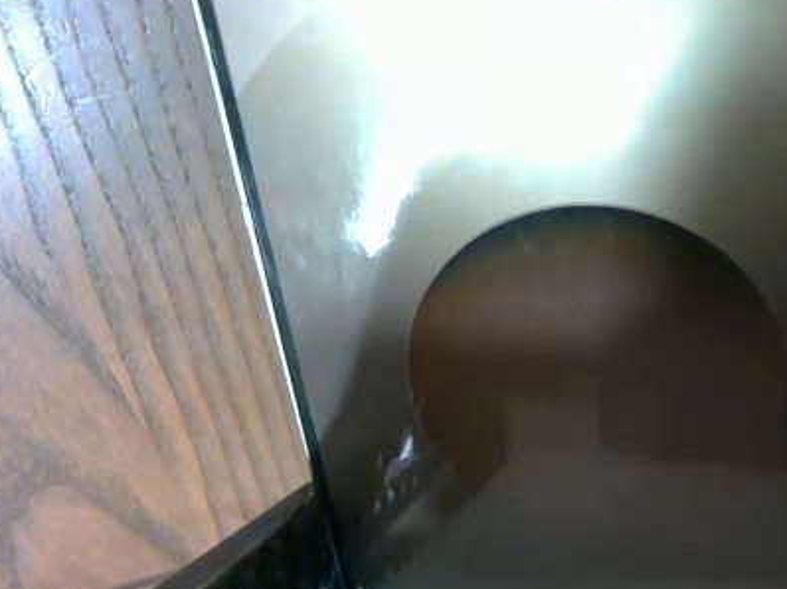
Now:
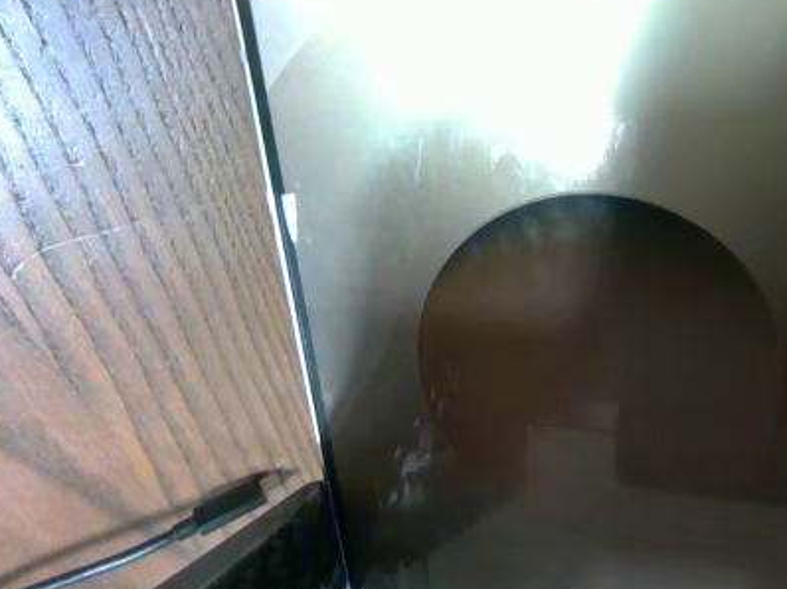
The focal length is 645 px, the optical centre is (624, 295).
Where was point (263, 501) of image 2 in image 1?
hidden
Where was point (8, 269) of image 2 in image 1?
[124, 354]
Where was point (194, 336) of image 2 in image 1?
[269, 415]
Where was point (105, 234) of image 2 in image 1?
[208, 329]
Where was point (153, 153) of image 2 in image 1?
[259, 266]
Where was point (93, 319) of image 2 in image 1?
[186, 396]
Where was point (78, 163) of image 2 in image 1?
[196, 272]
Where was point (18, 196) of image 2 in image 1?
[143, 296]
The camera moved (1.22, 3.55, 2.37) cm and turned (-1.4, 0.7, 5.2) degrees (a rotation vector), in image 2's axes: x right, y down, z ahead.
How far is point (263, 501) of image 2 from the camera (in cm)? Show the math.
Same point in image 1: hidden, so can't triangulate
Estimated depth ≈ 24.6 cm
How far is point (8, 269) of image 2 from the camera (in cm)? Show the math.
Same point in image 1: (124, 354)
Lens distortion: too large to triangulate
Estimated depth ≈ 17.8 cm
